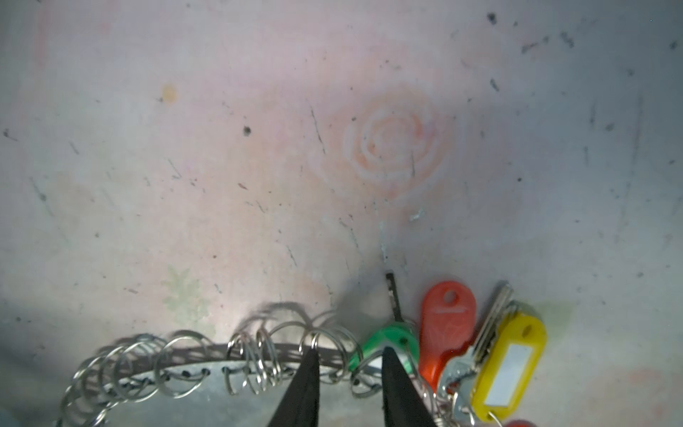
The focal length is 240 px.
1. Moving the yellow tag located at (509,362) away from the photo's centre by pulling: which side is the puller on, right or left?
Right.
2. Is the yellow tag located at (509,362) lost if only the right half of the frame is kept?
No.
